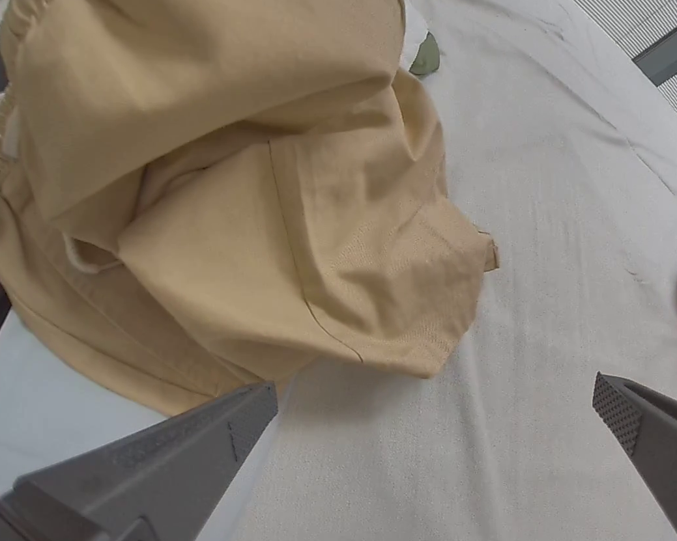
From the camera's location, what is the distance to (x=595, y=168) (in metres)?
0.394

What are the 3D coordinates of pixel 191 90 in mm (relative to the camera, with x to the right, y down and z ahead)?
(-44, -49, 87)

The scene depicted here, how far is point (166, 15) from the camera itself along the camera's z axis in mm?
78

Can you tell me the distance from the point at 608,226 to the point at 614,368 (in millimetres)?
199

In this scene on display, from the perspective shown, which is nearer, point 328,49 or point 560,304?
point 328,49

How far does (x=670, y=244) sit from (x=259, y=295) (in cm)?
71.9

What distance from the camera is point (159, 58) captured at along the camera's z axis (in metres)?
0.083

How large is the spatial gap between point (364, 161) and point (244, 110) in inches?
2.93

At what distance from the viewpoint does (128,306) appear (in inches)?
6.50

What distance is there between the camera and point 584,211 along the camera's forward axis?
14.06 inches

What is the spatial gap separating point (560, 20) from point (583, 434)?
863 millimetres

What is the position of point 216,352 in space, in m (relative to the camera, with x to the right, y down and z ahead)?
(-0.053, 0.036, 0.148)

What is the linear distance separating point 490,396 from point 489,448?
0.140 feet

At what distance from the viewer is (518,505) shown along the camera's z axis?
0.233 m

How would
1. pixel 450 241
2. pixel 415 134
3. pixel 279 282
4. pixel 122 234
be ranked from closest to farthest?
pixel 122 234 < pixel 279 282 < pixel 415 134 < pixel 450 241

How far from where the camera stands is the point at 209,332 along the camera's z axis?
0.138 meters

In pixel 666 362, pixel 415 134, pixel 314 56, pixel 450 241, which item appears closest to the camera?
pixel 314 56

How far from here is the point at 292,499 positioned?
193mm

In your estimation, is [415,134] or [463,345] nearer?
[415,134]

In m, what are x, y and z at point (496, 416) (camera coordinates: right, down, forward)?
(0.123, 0.125, 0.250)

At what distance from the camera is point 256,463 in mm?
185

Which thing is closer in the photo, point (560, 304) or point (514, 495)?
point (514, 495)

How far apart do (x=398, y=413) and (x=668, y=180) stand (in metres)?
0.830
